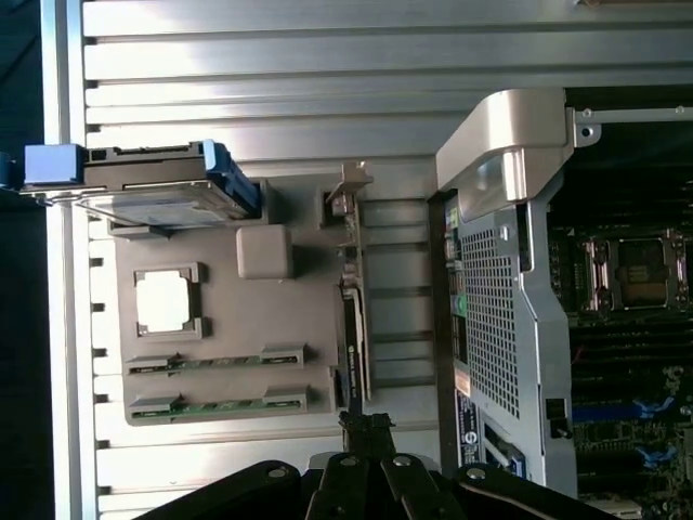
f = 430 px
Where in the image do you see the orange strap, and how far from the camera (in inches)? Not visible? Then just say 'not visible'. not visible
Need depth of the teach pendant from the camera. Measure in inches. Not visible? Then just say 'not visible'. not visible
